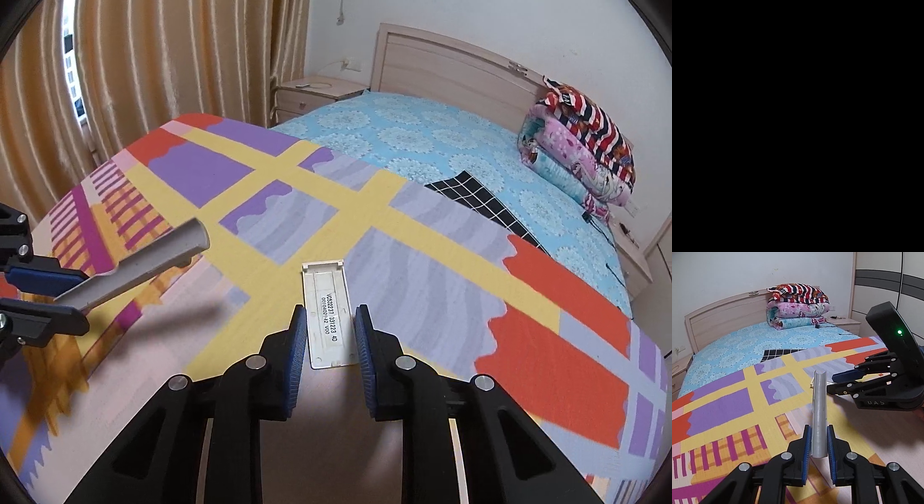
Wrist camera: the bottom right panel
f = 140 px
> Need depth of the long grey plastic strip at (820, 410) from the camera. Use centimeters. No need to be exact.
Roughly 13cm.
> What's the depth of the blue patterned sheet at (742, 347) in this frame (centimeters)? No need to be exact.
Roughly 96cm.
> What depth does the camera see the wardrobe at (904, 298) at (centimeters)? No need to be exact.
Roughly 117cm.
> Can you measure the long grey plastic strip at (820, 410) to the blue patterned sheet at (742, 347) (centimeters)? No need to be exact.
Roughly 112cm.
